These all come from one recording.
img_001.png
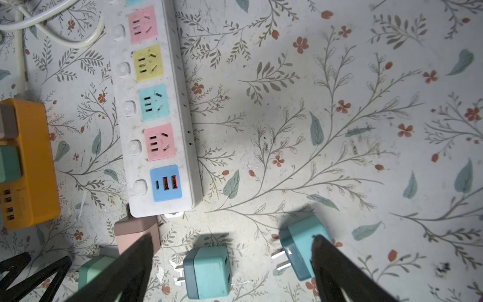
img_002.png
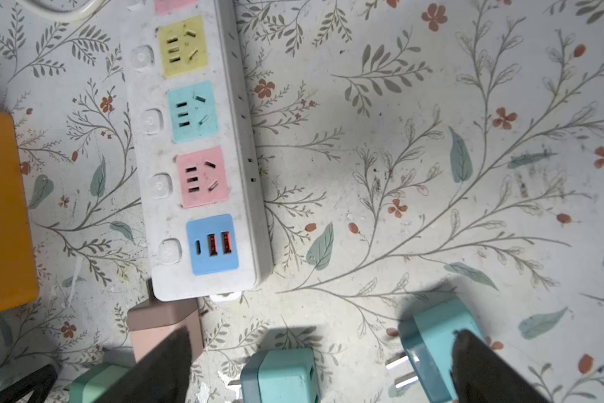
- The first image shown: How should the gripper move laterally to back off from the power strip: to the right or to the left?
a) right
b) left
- a
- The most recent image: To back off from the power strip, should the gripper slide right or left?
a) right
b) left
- a
